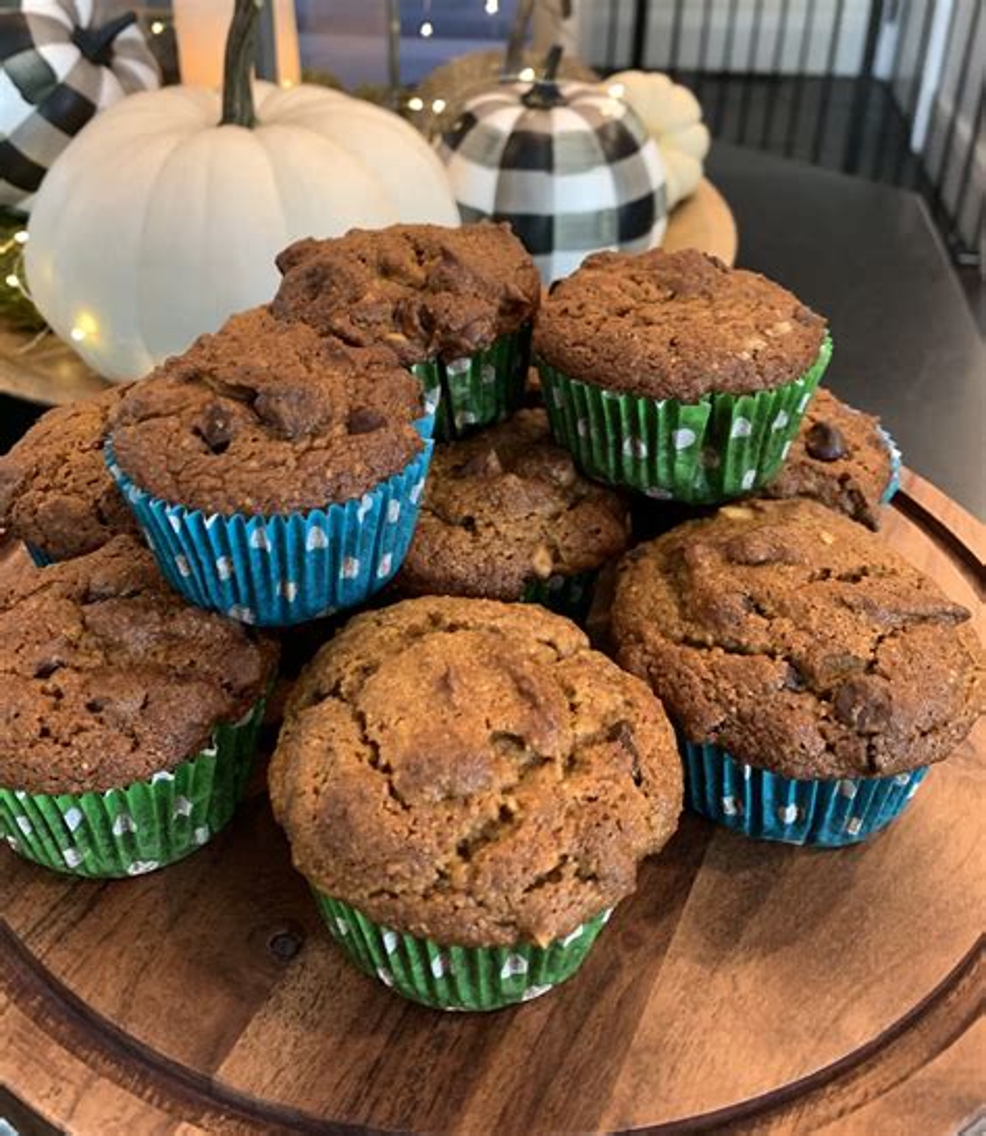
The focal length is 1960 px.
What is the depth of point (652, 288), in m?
0.497
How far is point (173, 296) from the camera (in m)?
0.637
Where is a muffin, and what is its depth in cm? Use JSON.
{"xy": [471, 793], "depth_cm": 41.9}
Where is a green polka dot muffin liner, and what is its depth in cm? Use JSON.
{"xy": [456, 962], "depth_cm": 41.9}
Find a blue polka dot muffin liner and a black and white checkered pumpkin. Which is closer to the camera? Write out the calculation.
Blue polka dot muffin liner: at (281, 550), depth ≈ 44.5 cm
Black and white checkered pumpkin: at (558, 171), depth ≈ 73.5 cm
Comparison: 44.5 < 73.5
Answer: blue polka dot muffin liner
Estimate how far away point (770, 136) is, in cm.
108.3
